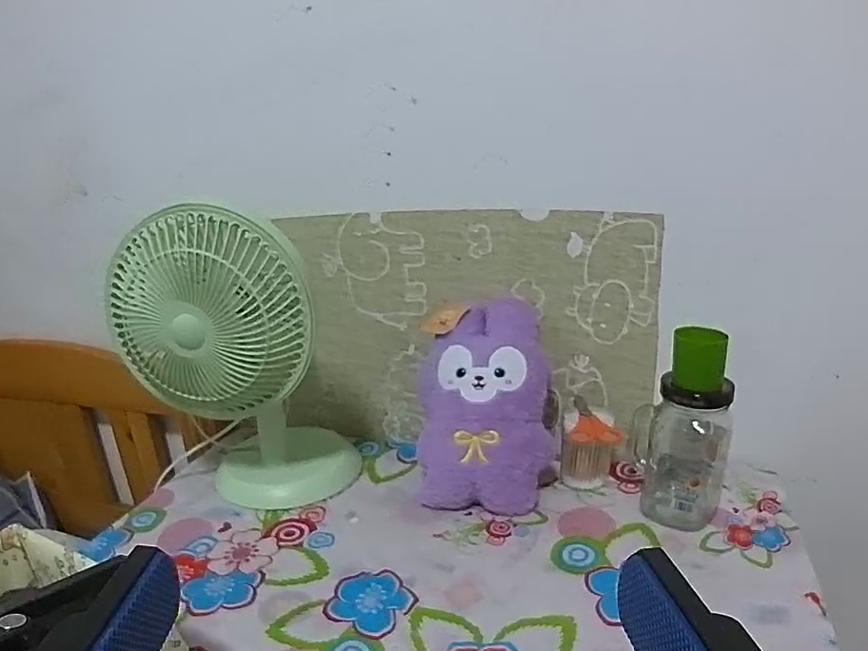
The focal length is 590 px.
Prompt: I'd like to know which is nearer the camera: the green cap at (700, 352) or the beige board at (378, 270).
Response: green cap

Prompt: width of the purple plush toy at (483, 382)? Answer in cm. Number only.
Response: 12.3

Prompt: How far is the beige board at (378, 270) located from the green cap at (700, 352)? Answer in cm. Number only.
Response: 37.3

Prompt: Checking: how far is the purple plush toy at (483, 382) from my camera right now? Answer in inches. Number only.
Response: 22.7

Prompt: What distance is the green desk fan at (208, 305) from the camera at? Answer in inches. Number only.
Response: 19.3

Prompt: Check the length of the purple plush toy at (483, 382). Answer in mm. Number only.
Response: 221

